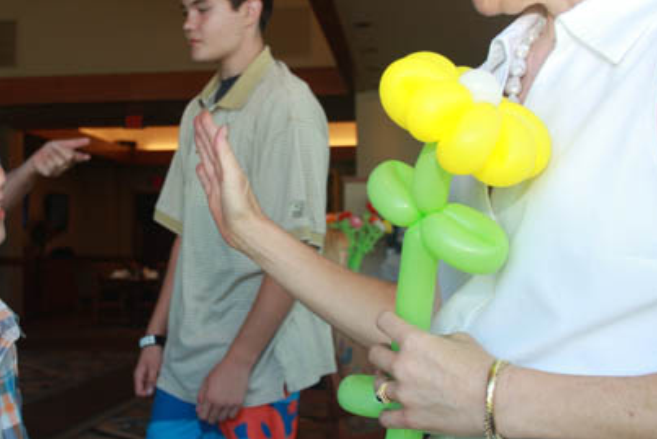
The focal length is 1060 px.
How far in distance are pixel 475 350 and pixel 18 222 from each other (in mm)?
13708

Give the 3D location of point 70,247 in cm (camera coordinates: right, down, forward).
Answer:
(-457, 49, 1858)

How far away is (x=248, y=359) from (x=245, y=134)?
18.6 inches

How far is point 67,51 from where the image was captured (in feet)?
40.5

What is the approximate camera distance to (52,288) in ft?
51.1

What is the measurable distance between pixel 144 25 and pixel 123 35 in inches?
10.9

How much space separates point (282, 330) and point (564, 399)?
1.32 metres

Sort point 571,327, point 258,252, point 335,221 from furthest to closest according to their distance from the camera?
1. point 335,221
2. point 258,252
3. point 571,327

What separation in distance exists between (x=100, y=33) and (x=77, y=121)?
1091 mm

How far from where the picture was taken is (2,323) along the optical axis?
4.02ft

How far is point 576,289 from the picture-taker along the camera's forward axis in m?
0.91

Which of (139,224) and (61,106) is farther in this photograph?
(139,224)

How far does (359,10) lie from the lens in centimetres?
878

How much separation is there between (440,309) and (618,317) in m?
0.22

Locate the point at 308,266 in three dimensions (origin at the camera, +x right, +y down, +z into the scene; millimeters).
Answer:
(-22, 50, 1143)

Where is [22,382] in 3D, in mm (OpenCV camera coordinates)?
(-2392, 1272, 8181)

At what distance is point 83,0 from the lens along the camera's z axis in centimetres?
1232

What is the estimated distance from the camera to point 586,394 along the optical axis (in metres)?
0.87

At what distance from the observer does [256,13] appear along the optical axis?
2281 mm

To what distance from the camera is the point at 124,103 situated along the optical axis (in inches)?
479

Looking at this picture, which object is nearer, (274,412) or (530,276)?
(530,276)

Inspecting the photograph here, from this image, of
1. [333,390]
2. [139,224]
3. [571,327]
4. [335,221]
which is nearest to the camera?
[571,327]
